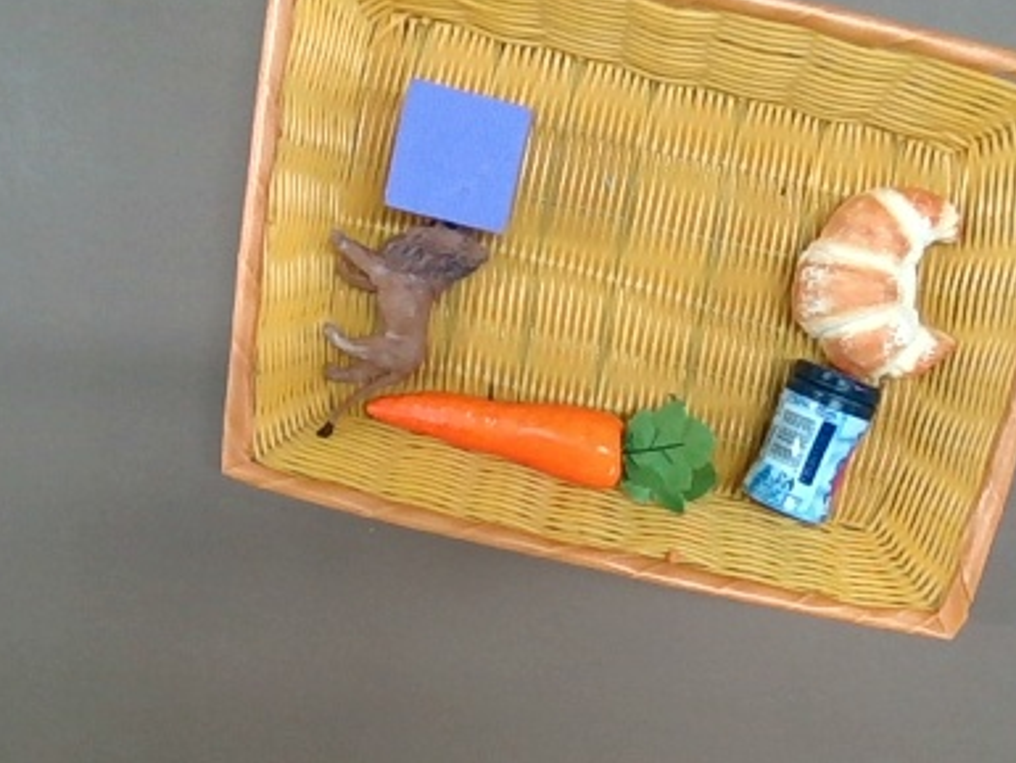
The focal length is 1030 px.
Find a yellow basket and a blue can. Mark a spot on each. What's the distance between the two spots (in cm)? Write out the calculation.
Yellow basket: pixel (708, 117), depth ~ 53.7 cm
Blue can: pixel (827, 407), depth ~ 51.9 cm
Difference in the image plane ~ 16.4 cm
Depth difference = 53.7 - 51.9 = 1.8 cm
Straight-line distance = sqrt(difference in the image plane**2 + depth difference**2) = sqrt(16.4**2 + 1.8**2) = 16.5 cm
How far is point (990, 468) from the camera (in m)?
0.51
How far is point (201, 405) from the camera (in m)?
0.58
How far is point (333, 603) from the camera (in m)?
0.59
